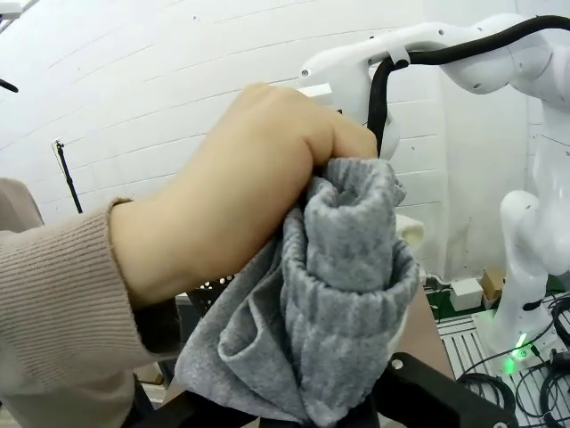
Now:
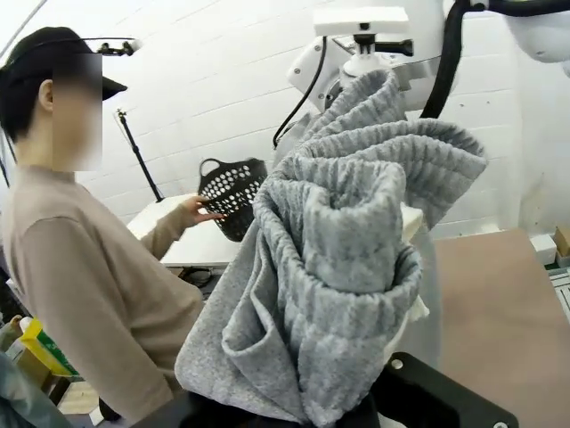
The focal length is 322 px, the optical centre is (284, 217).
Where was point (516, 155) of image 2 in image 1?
[441, 200]
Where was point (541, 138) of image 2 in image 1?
[469, 182]
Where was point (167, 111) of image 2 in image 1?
[104, 146]
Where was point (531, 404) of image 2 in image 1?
out of view
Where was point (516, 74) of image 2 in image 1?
[443, 119]
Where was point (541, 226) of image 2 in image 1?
[470, 270]
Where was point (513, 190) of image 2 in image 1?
[439, 235]
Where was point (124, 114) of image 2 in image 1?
[61, 146]
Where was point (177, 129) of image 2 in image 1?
[112, 164]
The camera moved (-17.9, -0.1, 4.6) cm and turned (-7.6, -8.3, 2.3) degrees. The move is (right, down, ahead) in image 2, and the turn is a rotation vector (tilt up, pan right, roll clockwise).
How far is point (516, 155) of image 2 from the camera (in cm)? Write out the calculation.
In image 1: (441, 200)
Lens distortion: too large to triangulate
Depth by eye ≈ 139.4 cm
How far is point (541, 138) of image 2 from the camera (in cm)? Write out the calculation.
In image 1: (469, 182)
Lens distortion: too large to triangulate
Depth by eye ≈ 128.2 cm
